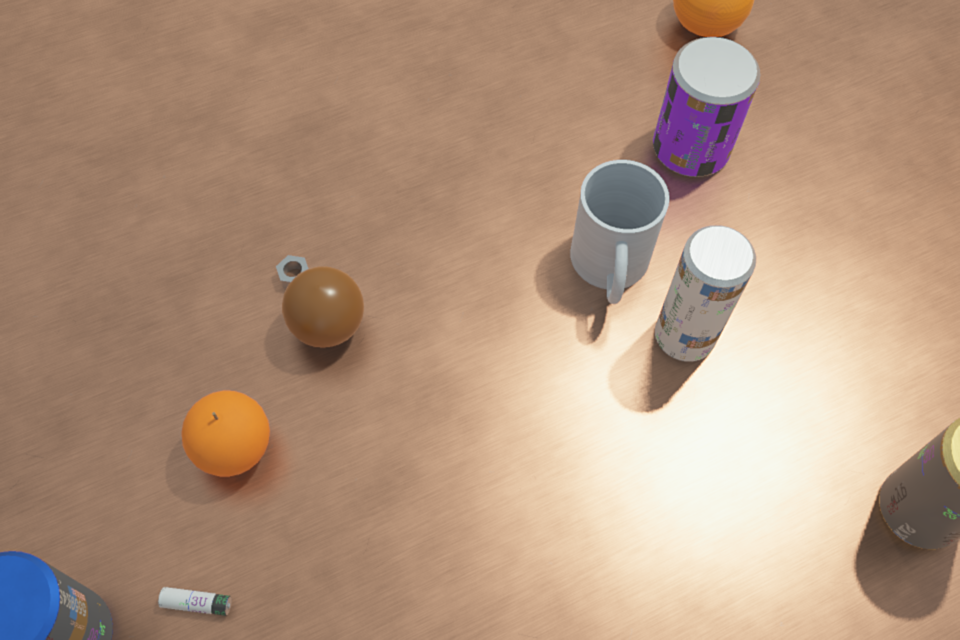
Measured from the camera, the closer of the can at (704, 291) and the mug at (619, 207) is the can.
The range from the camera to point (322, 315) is 75.6 centimeters.
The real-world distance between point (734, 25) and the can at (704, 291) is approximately 36.8 centimeters.
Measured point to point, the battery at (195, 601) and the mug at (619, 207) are 47.2 centimeters apart.
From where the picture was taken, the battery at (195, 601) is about 69.6 centimeters away.
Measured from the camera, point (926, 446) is 68.3 centimeters away.
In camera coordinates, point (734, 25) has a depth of 93.8 centimeters.
